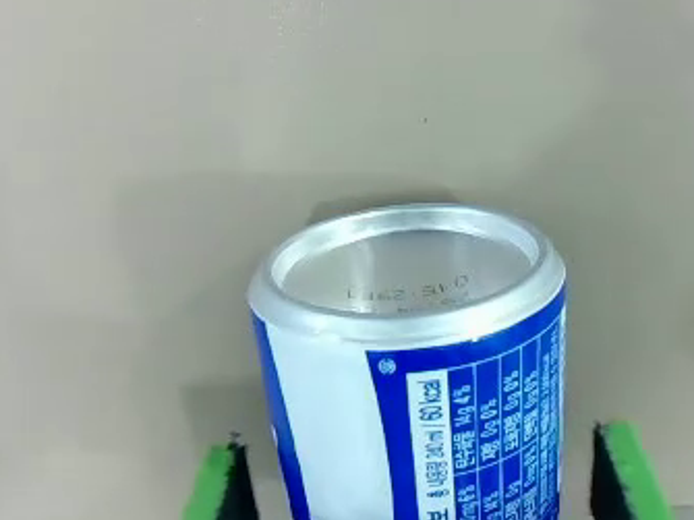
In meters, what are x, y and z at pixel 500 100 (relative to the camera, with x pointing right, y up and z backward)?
(0.028, 0.030, -0.135)

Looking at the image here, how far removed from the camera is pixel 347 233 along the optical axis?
125 mm

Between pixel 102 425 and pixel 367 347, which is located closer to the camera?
pixel 367 347

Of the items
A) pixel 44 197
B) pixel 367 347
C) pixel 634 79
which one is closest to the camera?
pixel 367 347

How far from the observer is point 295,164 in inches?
5.70

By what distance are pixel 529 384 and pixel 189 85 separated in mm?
85

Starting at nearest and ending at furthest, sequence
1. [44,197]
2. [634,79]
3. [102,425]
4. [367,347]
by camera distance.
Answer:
[367,347] → [634,79] → [44,197] → [102,425]

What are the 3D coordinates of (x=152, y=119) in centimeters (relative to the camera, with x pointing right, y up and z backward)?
(-3.9, 2.8, -14.4)

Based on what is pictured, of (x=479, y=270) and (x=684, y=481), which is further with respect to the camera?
(x=684, y=481)

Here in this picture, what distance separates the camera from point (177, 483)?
0.180m

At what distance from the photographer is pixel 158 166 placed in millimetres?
148

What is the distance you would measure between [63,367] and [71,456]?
27 millimetres

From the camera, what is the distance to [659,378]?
153 mm

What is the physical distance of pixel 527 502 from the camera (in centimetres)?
11.4

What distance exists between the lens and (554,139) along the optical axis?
137 millimetres

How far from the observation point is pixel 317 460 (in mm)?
113

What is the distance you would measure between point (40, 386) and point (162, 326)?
0.041 m

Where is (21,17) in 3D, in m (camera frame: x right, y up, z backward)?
(-0.069, 0.049, -0.140)

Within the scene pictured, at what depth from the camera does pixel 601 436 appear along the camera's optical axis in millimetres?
130

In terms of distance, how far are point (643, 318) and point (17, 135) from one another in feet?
0.456

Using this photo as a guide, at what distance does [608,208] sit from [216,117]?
79 millimetres

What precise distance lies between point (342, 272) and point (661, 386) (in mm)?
84
